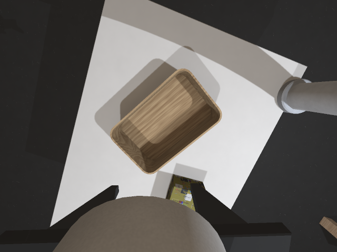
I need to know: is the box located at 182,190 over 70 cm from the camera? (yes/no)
no
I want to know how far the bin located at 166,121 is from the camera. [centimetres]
42.5 cm
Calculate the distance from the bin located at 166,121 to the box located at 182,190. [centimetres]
19.1 cm
